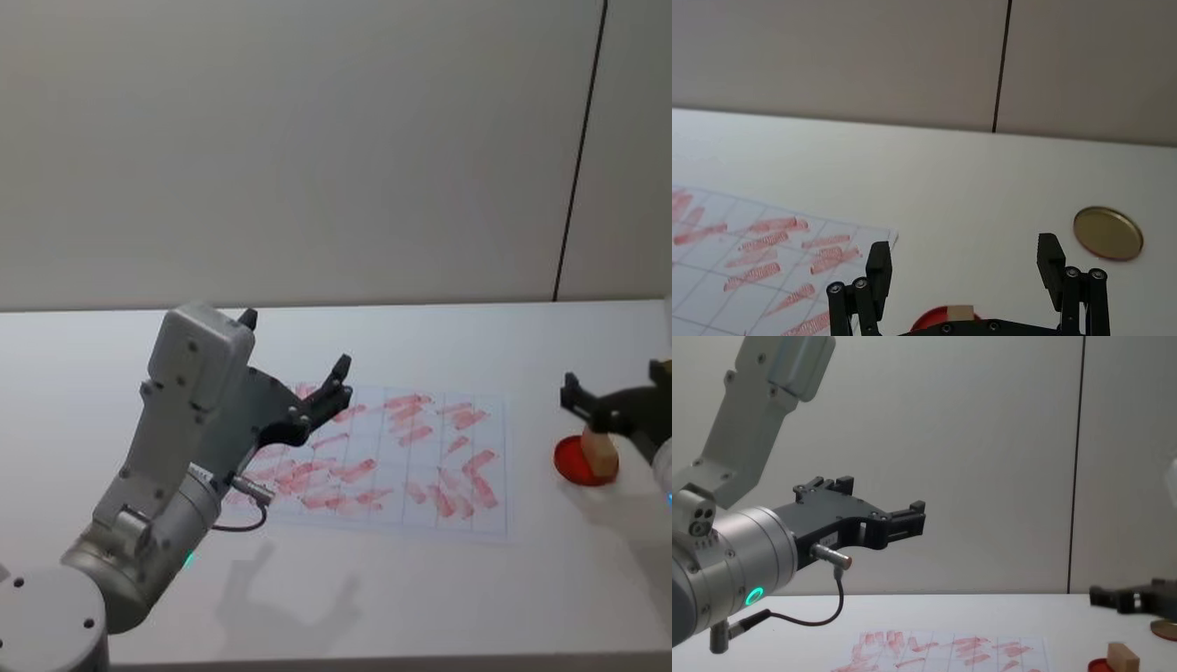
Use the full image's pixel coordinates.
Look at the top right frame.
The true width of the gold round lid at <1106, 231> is 6.8 cm.
